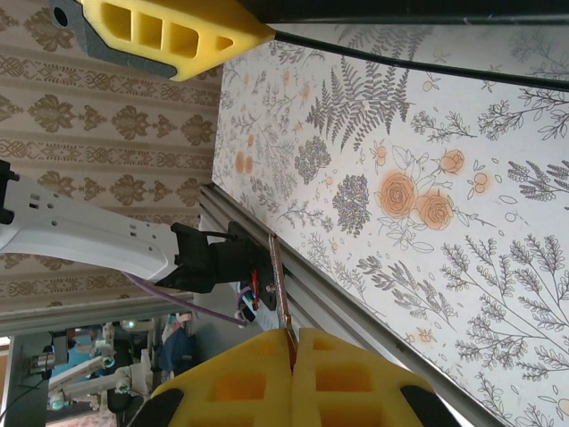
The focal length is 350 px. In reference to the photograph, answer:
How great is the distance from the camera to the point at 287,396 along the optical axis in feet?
0.200

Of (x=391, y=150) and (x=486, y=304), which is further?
(x=391, y=150)

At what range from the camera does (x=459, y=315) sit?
9.81 inches

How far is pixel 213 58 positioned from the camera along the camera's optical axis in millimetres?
127

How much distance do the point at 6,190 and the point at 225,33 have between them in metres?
0.302

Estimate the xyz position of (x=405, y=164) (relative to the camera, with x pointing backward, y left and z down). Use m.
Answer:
(-0.292, -0.102, -0.041)

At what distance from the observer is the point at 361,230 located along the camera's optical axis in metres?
0.340

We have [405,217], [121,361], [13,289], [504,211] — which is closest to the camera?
[504,211]

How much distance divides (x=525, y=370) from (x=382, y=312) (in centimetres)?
12.0

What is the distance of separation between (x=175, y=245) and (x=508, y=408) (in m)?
0.384

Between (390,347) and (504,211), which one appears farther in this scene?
(390,347)

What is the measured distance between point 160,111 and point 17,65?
242 mm

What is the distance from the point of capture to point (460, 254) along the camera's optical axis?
24.9 cm

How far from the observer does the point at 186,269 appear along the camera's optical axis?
463 mm

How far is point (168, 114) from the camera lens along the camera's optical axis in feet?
2.408

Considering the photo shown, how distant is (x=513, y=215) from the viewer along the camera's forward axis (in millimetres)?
217

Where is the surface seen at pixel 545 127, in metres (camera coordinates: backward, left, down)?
(-0.201, -0.153, -0.050)
